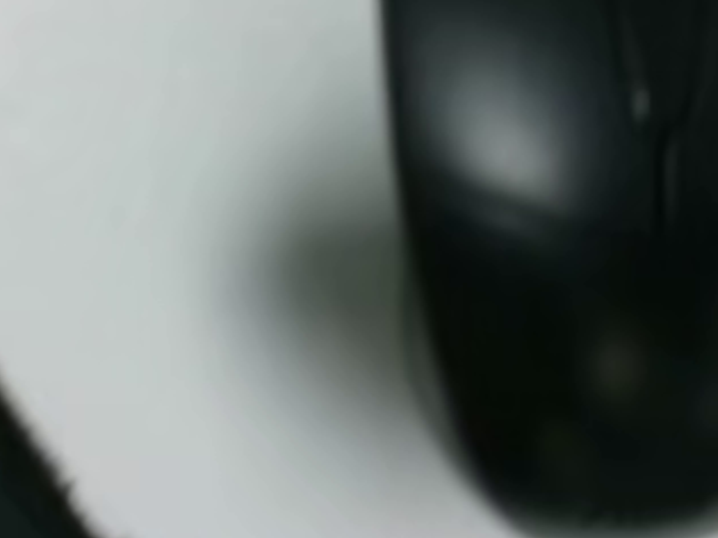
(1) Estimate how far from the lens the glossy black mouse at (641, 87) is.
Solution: about 15.1 centimeters
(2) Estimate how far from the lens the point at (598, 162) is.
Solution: about 15.3 centimeters
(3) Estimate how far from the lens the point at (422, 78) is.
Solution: about 15.4 centimeters
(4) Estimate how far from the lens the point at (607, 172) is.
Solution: about 15.3 centimeters
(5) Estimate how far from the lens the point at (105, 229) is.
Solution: about 18.6 centimeters
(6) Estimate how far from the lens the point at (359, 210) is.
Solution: about 18.6 centimeters
